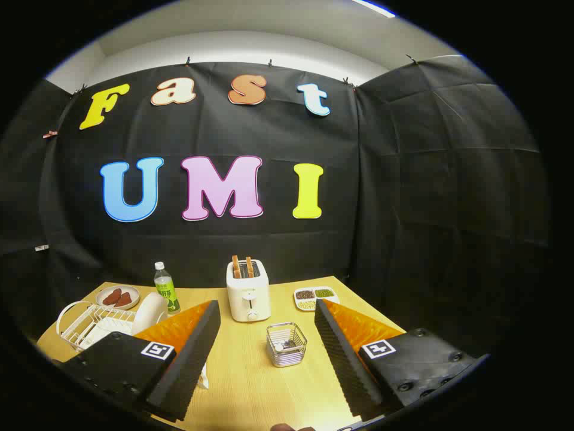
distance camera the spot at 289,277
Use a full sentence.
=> The range from the camera to the spot at 289,277 is 91.3 centimetres.
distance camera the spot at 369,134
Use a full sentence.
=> The range from the camera to the spot at 369,134 is 101.0 centimetres.
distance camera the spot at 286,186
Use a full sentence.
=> The range from the camera to the spot at 286,186 is 87.8 centimetres.
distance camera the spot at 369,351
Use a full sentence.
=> The range from the camera to the spot at 369,351 is 6.0 centimetres.
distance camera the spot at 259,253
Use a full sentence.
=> The range from the camera to the spot at 259,253 is 84.6 centimetres.
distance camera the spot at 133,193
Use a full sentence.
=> The range from the camera to the spot at 133,193 is 61.8 centimetres.
